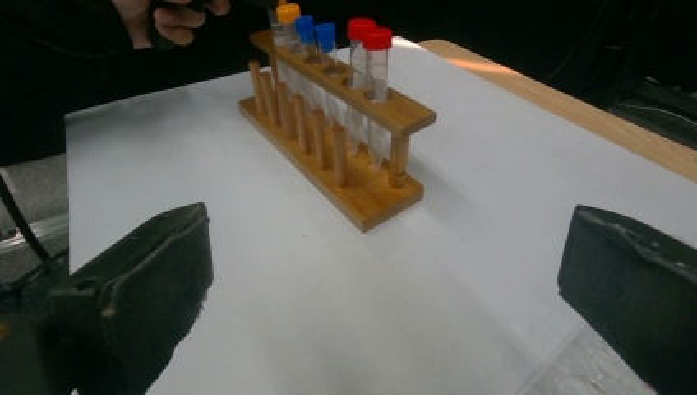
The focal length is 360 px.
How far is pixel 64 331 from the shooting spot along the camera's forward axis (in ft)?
0.18

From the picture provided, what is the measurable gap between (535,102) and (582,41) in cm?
108.1

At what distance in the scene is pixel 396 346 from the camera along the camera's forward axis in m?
0.22

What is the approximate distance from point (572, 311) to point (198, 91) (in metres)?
0.48

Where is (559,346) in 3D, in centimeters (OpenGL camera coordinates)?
(13.0, -9.1, -21.7)

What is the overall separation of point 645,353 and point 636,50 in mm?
1686

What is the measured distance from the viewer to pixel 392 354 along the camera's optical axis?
216 mm

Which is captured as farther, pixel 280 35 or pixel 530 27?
pixel 530 27

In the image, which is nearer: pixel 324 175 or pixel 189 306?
pixel 189 306

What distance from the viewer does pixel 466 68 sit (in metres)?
0.56

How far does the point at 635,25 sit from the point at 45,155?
85.92 inches

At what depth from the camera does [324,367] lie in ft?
0.69

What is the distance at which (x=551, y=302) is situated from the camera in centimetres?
23.9

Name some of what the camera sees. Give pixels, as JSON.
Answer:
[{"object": "rack", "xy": [337, 124]}]

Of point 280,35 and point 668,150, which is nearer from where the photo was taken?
point 280,35

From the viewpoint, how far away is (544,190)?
12.67 inches

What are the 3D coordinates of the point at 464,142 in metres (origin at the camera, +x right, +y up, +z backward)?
(0.124, 0.058, -0.379)

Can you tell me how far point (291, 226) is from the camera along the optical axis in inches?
11.60
